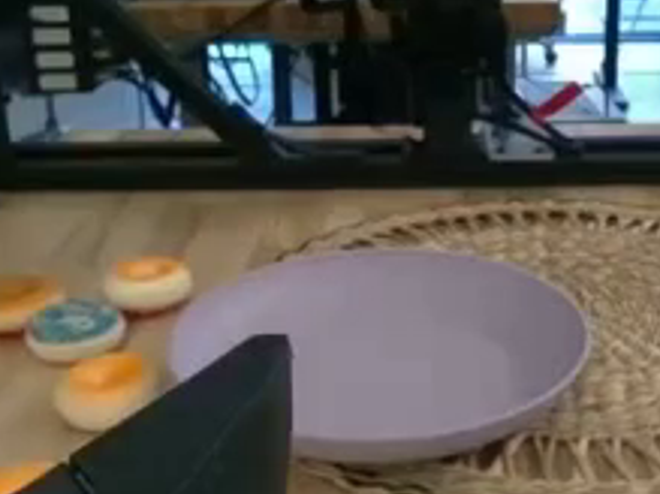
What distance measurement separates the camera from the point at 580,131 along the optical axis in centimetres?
82.0

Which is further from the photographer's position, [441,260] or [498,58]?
[498,58]

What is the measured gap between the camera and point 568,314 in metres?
0.48

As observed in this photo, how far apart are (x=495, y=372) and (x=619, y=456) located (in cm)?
7.8

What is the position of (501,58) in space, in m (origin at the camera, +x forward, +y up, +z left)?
(0.724, 0.142, -0.131)

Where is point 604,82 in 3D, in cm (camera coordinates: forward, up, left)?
(402.8, 69.7, -116.9)

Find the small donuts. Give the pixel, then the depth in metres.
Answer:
(73, 323), 0.531 metres

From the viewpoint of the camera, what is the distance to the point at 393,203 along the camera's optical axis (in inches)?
28.73

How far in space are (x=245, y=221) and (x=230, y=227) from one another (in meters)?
0.01

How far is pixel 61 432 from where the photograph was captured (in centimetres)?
46.0

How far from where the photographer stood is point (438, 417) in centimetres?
43.4

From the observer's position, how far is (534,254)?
2.020ft

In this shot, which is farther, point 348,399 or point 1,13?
point 1,13

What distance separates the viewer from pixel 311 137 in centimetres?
83.7

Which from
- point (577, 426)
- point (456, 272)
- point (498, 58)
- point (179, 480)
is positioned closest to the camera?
point (179, 480)

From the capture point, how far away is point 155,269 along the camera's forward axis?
1.910 feet

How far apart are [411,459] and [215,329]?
15.2cm

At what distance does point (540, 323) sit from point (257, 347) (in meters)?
0.40
